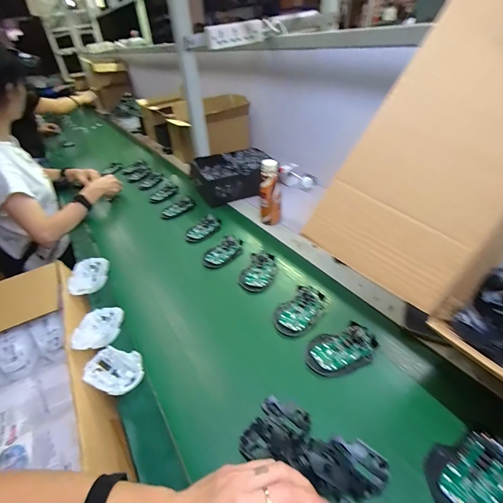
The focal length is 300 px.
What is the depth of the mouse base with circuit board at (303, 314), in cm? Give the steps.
Edges: (320, 290), (280, 333)
Real size ≈ 10.7 cm
Apparent size = √((320 − 280)² + (333 − 290)²) = 59 px
Depth = focal length × real size / apparent size = 300 × 10.7 / 59 = 54.4 cm
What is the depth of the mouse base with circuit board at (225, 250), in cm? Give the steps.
Edges: (206, 267), (240, 239)
Real size ≈ 10.6 cm
Apparent size = √((240 − 206)² + (267 − 239)²) = 44 px
Depth = focal length × real size / apparent size = 300 × 10.6 / 44 = 72.3 cm
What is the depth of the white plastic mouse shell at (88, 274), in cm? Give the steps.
Edges: (68, 278), (107, 278)
Real size ≈ 8.9 cm
Apparent size = 107 − 68 = 39 px
Depth = focal length × real size / apparent size = 300 × 8.9 / 39 = 68.5 cm
